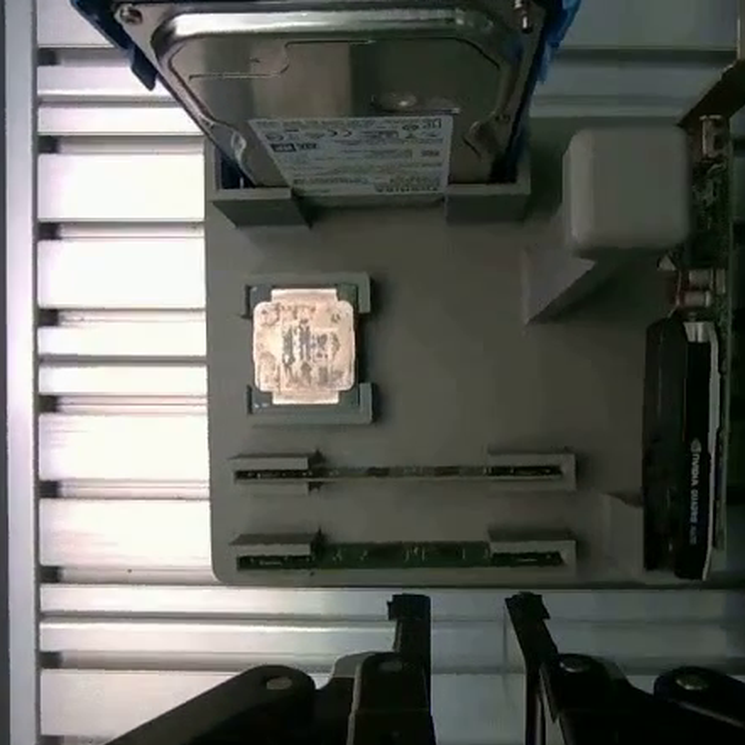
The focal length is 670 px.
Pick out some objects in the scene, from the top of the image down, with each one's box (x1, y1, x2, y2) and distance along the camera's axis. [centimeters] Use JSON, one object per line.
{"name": "silver hard drive", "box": [111, 0, 556, 198], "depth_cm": 18.6}
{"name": "black graphics card", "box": [642, 314, 721, 579], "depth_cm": 22.5}

